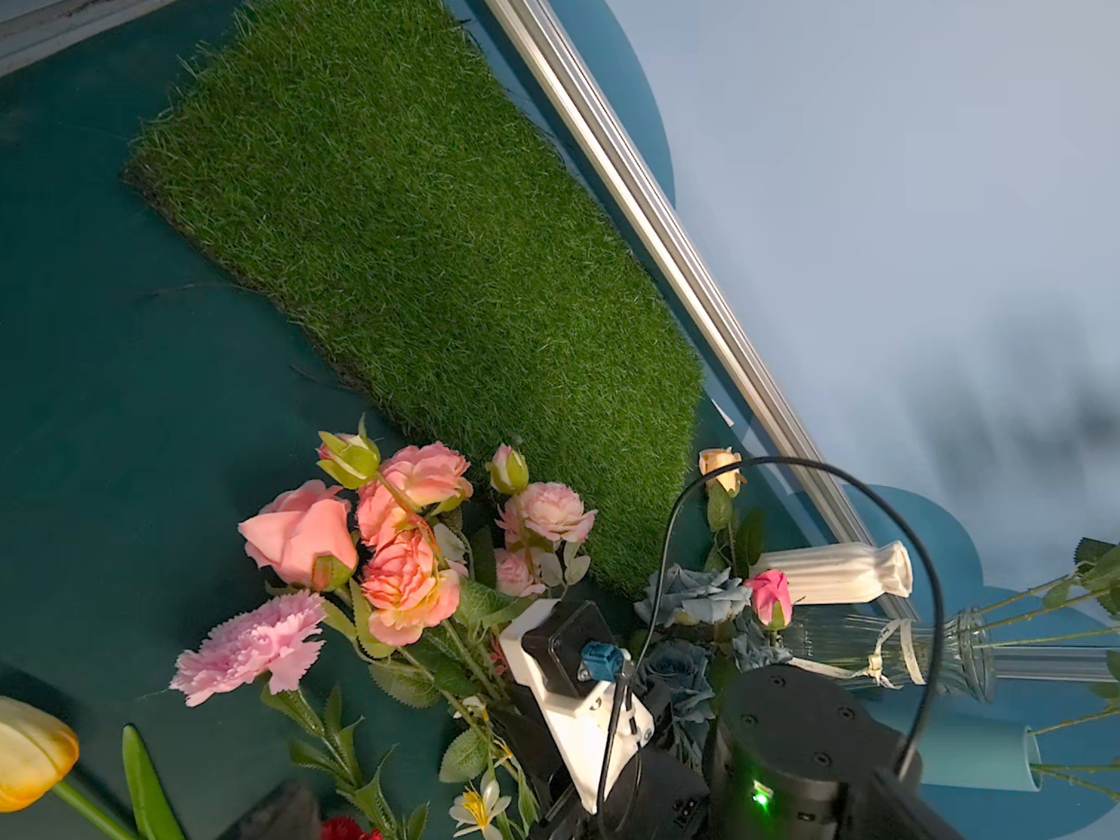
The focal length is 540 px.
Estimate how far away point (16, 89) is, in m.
0.263
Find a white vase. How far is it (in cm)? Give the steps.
Location: (840, 573)
Opposite edges: (831, 545), (834, 604)
Apparent size = √((834 − 831)² + (604 − 545)²) = 59 px
Physical size ≈ 5.7 cm
Depth = focal length × physical size ÷ apparent size = 540 × 5.7 ÷ 59 = 52.2 cm
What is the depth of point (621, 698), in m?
0.240
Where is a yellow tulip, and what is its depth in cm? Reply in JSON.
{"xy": [7, 751], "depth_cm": 21.7}
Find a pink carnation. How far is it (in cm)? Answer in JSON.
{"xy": [254, 644], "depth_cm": 25.2}
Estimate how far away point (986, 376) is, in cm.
53.7
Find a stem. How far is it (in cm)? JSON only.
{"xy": [109, 825], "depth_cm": 24.7}
